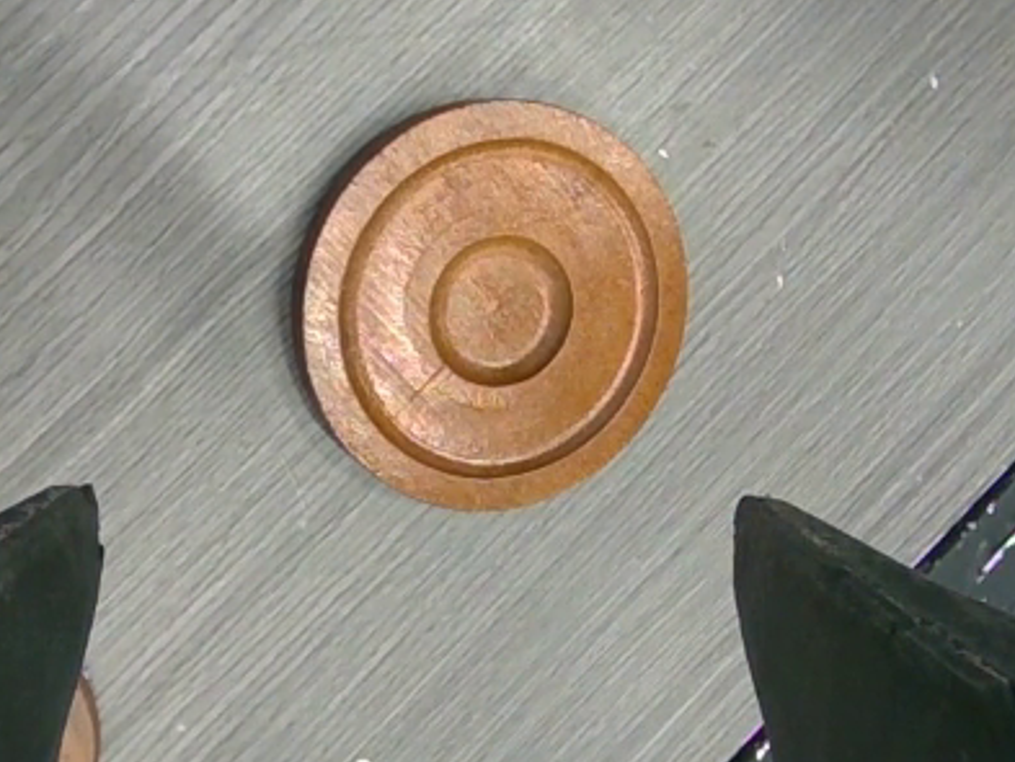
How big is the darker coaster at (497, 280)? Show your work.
Real size ≈ 10.8 cm
Opposite edges: (494, 102), (494, 507)
Size in pixels = 507 - 102 = 405 px
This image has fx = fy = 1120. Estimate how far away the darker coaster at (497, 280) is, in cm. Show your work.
Depth = focal length × real size / size in pixels = 1120 × 10.8 / 405 = 29.9 cm
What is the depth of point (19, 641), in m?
0.12
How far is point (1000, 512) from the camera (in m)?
0.38
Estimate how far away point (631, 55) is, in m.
0.30
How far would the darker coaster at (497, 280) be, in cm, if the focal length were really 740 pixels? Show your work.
Depth = focal length × real size / size in pixels = 740 × 10.8 / 405 = 19.7 cm
